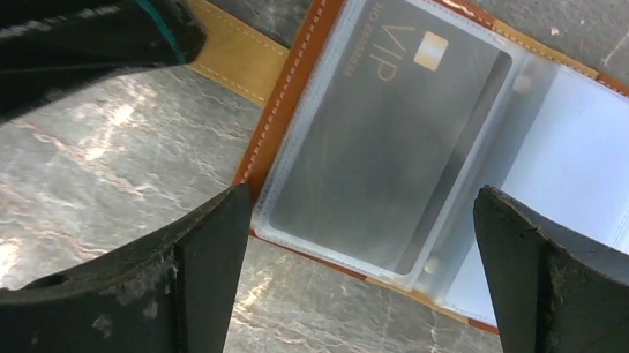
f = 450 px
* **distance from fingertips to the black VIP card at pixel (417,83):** 4.2cm
